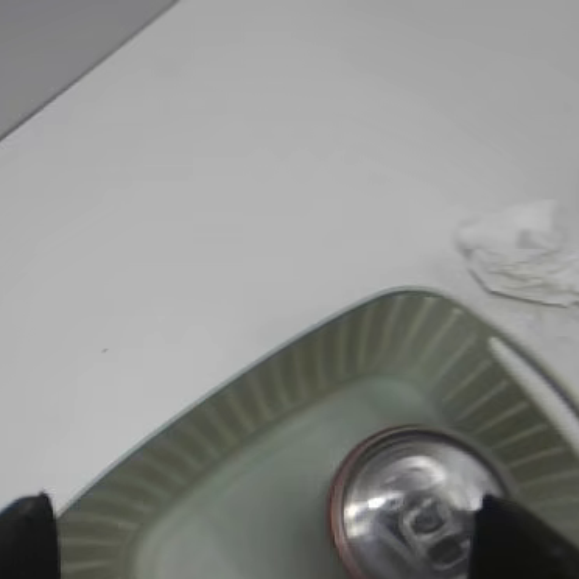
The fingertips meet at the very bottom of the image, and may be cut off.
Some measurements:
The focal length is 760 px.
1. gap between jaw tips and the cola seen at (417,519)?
The fingertips are 6.9 in from the cola seen at (417,519).
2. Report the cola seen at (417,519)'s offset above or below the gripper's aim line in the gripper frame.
The gripper's vertical error to the cola seen at (417,519), expressed in its own frame, is 3.3 in down.
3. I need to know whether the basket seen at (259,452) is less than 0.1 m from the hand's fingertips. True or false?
False
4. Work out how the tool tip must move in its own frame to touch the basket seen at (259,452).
Using the gripper's own axes, the move from the fingertips to the basket seen at (259,452) is 0.1 in right, 3.9 in down and 8.7 in forward.
